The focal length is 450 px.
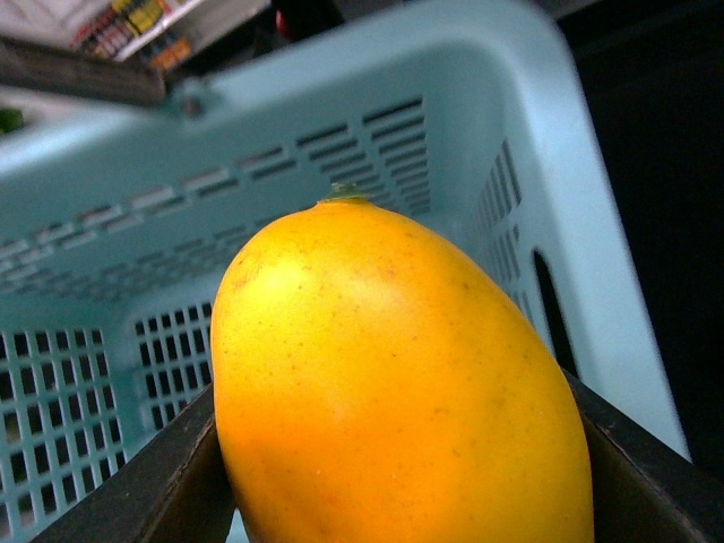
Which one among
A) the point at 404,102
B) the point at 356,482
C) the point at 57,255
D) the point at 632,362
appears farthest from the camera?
the point at 57,255

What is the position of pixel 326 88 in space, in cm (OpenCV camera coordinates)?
(-1.3, -6.8, 16.1)

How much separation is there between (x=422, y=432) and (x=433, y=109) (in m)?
0.155

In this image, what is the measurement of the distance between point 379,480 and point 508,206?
0.144m

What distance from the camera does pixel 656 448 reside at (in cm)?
7.0

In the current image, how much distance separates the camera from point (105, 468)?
349 millimetres

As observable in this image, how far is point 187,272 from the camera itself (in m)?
0.348

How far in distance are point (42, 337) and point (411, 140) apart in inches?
11.85

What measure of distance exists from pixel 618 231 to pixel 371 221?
0.310 feet

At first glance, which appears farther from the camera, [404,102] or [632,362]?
[404,102]

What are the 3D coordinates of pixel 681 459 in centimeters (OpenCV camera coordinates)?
(4.8, 2.8, 6.8)

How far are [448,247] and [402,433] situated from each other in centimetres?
3.1

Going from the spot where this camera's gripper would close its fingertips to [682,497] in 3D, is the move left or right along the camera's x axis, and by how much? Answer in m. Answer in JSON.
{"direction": "right", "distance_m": 0.036}

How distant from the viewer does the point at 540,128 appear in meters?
0.139

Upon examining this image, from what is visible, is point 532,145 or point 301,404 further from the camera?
point 532,145

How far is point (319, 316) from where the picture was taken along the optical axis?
6.5cm

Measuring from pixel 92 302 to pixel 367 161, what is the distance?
276mm

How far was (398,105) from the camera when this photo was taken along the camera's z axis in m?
0.179

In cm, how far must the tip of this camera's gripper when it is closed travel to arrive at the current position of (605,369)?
6.8

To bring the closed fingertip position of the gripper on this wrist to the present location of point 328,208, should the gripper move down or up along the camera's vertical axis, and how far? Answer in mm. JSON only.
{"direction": "up", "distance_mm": 34}

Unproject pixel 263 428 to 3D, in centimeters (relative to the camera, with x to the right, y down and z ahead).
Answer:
(-1.5, 2.3, 6.7)

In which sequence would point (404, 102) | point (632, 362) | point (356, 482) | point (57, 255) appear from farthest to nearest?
point (57, 255)
point (404, 102)
point (632, 362)
point (356, 482)

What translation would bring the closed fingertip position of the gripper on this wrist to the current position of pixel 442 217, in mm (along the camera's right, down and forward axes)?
(47, -63, 207)

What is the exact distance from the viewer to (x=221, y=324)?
0.245 feet

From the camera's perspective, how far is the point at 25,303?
312 mm

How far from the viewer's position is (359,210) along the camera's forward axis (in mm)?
75

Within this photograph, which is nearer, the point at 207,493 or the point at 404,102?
the point at 207,493
